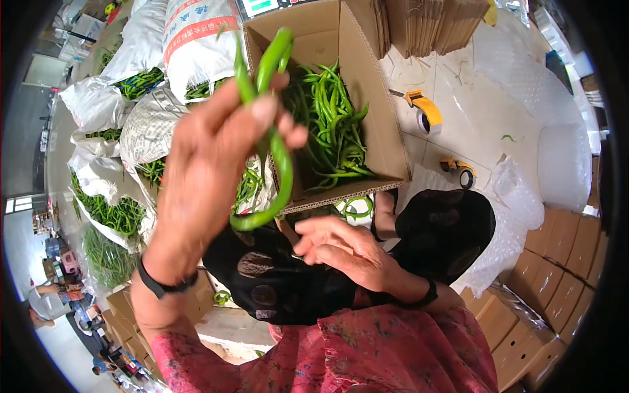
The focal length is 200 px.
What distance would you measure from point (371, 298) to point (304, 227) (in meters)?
0.21

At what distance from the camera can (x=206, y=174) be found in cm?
10.5

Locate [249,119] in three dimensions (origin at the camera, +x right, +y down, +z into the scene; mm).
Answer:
(-37, -42, 120)

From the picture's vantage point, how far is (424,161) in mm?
617

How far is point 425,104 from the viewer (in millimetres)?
542

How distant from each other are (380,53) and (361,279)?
719 mm

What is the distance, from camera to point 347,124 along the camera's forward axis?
0.44 metres

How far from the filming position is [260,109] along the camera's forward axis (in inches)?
4.82

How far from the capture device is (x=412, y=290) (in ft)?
0.72

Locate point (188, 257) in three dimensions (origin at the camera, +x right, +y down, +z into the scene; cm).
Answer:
(-9.8, 5.9, 13.7)

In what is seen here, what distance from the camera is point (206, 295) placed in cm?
74.9

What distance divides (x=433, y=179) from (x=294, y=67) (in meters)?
0.56

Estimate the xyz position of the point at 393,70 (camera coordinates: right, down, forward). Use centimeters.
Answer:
(32.2, -43.0, 61.5)

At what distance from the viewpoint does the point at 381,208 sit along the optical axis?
0.60 m

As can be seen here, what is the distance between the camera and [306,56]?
1.442ft

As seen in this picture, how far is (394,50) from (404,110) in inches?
10.32

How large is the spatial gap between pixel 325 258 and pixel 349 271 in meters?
0.03
